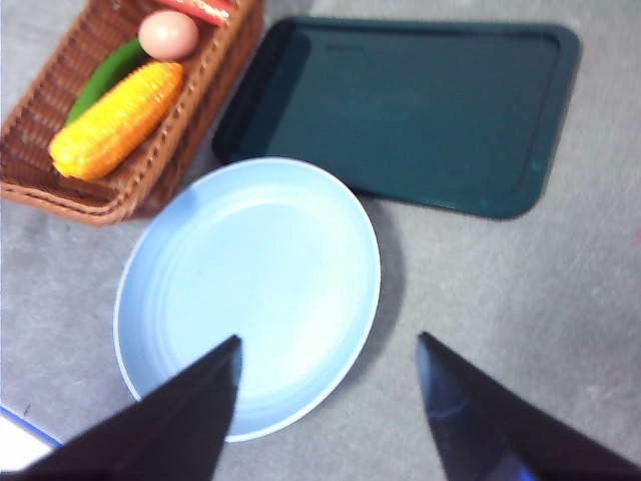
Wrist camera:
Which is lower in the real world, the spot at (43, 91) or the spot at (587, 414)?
the spot at (587, 414)

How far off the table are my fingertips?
~0.168 metres

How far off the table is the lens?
~0.287 metres

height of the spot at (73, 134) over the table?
~0.064 metres

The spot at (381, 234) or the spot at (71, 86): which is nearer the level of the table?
the spot at (381, 234)

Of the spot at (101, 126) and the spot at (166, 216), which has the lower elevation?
the spot at (166, 216)

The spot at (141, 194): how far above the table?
~0.055 metres

